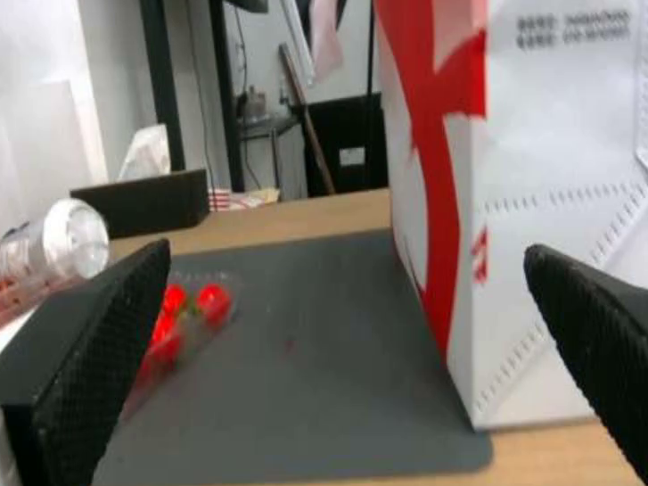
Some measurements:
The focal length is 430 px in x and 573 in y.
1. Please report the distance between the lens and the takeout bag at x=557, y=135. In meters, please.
~0.198 m
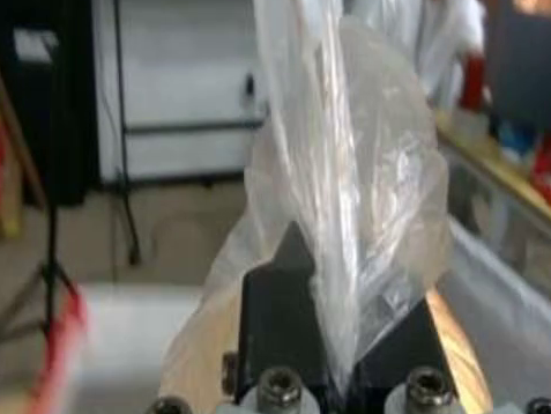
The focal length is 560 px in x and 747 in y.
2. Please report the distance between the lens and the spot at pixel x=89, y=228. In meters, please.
~2.364 m
